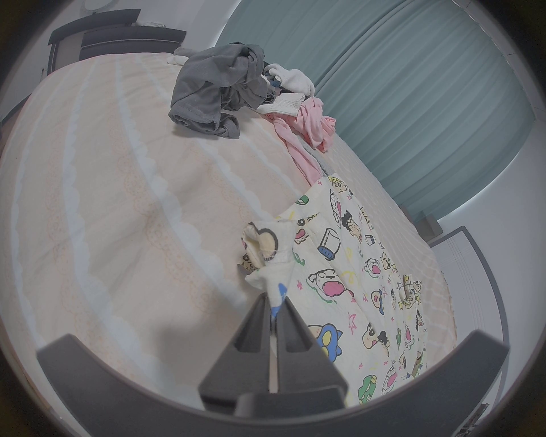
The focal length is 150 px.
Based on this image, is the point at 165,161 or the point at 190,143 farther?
the point at 190,143

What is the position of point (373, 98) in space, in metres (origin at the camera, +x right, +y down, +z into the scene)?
(0.833, -0.986, 0.840)

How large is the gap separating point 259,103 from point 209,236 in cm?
30.2

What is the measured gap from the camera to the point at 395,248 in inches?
15.22

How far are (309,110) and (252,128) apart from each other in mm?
153

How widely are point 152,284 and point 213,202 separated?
8.5 centimetres

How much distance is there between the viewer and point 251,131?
0.810ft

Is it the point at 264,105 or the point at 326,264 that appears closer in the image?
the point at 326,264

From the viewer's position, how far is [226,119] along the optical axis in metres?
0.192

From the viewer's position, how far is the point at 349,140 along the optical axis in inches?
44.91

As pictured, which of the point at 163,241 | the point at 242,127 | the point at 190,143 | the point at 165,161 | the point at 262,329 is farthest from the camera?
the point at 242,127

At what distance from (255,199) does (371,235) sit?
0.263 metres

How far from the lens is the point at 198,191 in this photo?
5.11 inches

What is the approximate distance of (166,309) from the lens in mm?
71

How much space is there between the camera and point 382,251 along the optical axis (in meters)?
0.274

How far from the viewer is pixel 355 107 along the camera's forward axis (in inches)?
37.82

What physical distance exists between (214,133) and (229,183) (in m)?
0.093

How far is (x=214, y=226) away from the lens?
4.78 inches

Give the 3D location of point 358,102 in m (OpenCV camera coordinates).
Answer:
(0.729, -0.977, 0.923)

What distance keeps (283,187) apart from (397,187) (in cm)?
151.1

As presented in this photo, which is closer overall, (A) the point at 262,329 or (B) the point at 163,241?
(A) the point at 262,329

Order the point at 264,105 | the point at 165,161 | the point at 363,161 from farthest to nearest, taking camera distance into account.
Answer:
the point at 363,161
the point at 264,105
the point at 165,161

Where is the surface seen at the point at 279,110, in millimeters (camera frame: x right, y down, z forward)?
(17, -255, 300)
